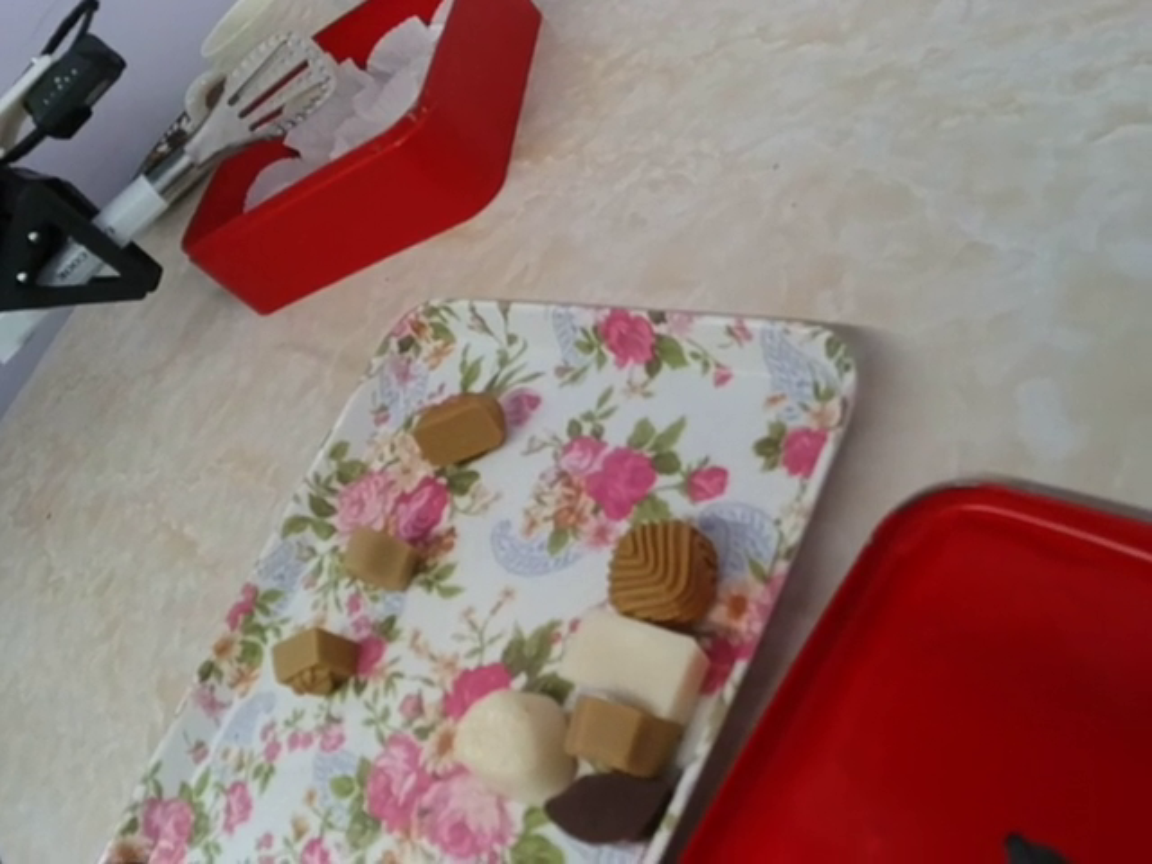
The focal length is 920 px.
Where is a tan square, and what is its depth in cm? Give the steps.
Position in the image: (378, 557)
Opposite edges: (348, 548), (413, 570)
Span in pixels = sqrt((413 - 348)^2 + (570 - 548)^2) = 69 px
True span: about 2.3 cm
Depth = focal length * true span / span in pixels = 920 * 2.3 / 69 = 30.7 cm
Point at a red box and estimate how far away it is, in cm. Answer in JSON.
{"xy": [434, 170], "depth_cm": 40.4}
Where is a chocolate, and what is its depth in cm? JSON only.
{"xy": [605, 809], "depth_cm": 21.2}
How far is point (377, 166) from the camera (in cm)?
40.0
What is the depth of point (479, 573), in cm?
29.6
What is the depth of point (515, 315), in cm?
33.9
